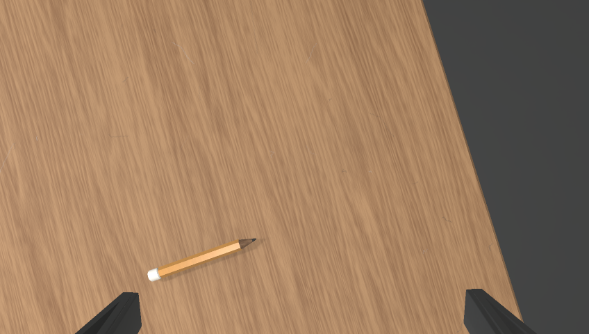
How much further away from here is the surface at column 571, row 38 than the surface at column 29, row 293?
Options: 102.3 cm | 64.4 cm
64.4 cm

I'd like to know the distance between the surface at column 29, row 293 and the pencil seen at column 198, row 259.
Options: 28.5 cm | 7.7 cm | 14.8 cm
14.8 cm

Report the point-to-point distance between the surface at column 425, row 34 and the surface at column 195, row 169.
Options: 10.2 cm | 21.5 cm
21.5 cm

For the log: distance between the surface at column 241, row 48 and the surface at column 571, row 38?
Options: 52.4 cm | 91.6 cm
91.6 cm

